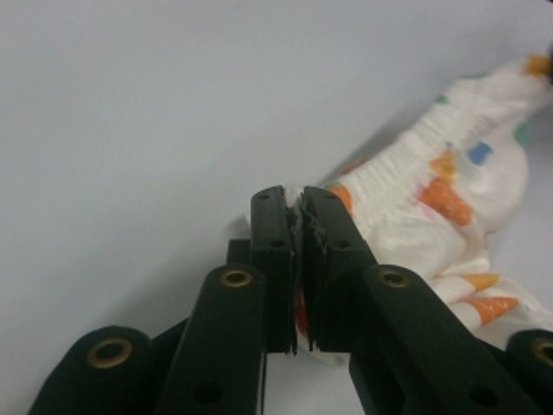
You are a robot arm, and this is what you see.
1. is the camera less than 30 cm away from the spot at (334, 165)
yes
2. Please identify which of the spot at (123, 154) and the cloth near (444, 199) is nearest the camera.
The closer one is the cloth near (444, 199).
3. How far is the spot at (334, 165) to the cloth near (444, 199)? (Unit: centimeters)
Approximately 7.1 cm.
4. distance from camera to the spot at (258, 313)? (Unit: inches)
The spot at (258, 313) sits about 2.6 in away.
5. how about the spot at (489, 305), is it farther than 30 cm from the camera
no
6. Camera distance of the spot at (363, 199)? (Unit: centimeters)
Roughly 15.0 cm.
